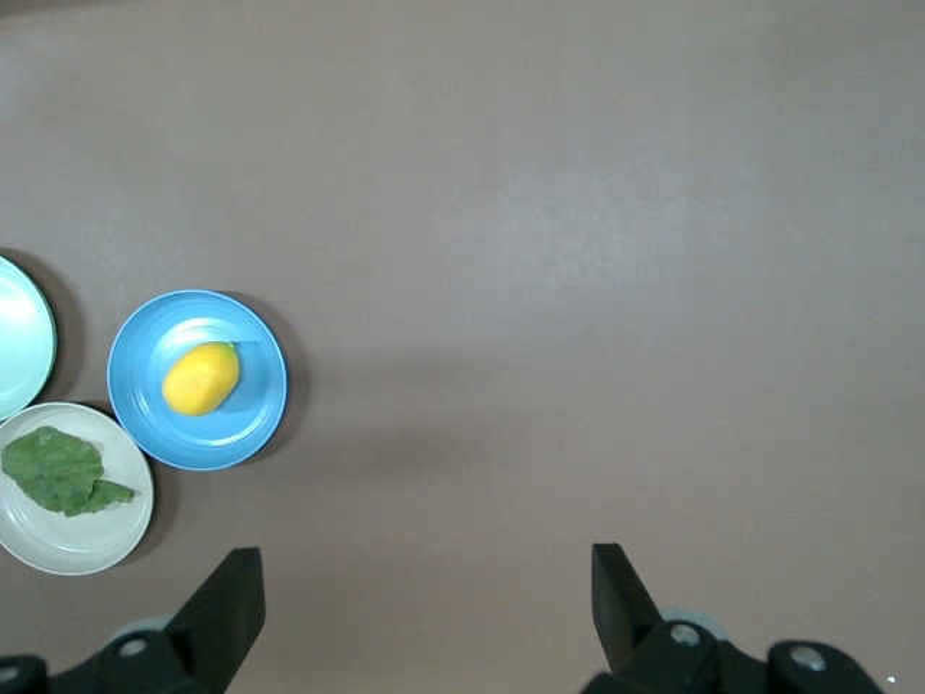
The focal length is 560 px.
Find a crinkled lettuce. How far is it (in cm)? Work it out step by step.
Pixel: (55, 466)
Edge pixels: (24, 435), (99, 510)
Span in pixels = sqrt((99 - 24)^2 + (510 - 435)^2) = 106 px
True span: about 11.8 cm
Depth = focal length * true span / span in pixels = 560 * 11.8 / 106 = 62.3 cm
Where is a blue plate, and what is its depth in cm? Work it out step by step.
Pixel: (175, 321)
Edge pixels: (107, 380), (286, 380)
Span in pixels = 286 - 107 = 179 px
True span: about 19.6 cm
Depth = focal length * true span / span in pixels = 560 * 19.6 / 179 = 61.3 cm
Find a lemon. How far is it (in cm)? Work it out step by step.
Pixel: (204, 375)
Edge pixels: (172, 409), (234, 347)
Span in pixels = sqrt((234 - 172)^2 + (409 - 347)^2) = 88 px
True span: about 8.7 cm
Depth = focal length * true span / span in pixels = 560 * 8.7 / 88 = 55.4 cm
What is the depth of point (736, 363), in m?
0.602
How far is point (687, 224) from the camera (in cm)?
59.1
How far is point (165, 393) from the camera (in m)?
0.567
